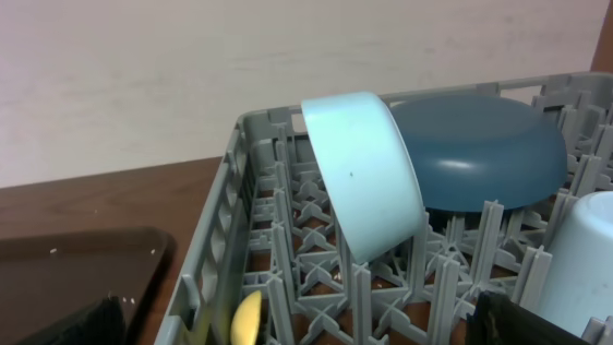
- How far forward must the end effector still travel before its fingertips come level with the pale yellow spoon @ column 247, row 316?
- roughly 12.7 cm
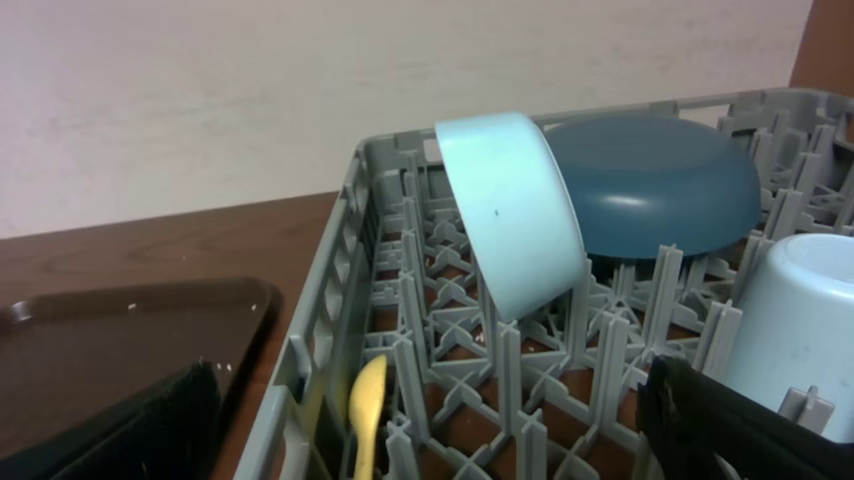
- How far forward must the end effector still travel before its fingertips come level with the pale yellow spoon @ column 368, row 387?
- roughly 12.5 cm
